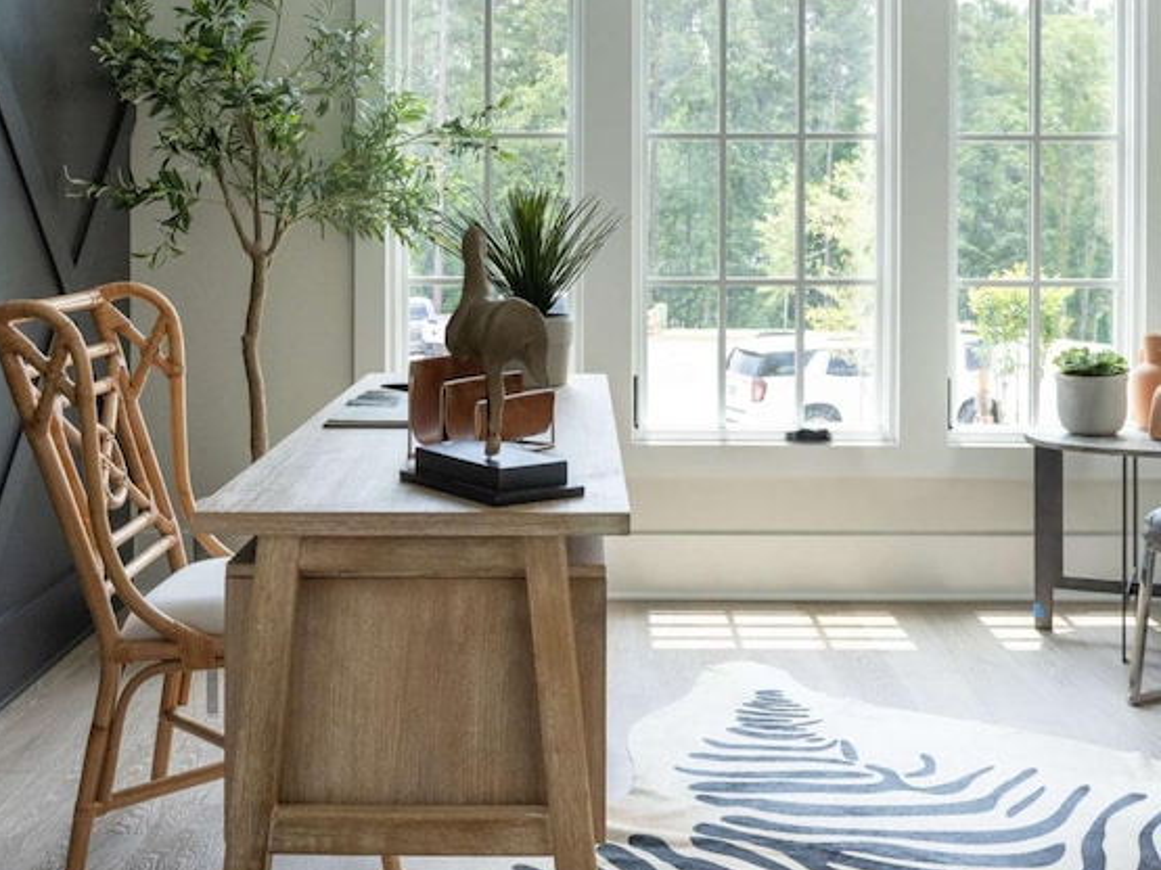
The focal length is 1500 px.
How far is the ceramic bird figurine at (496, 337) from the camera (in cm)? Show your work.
Edges: (471, 223), (494, 452)
Actual size ≈ 30.9 cm
Size in the image = √((494 - 471)² + (452 - 223)²) = 230 px
Distance from the camera = focal length · actual size / size in the image = 1500 · 30.9 / 230 = 201.5 cm
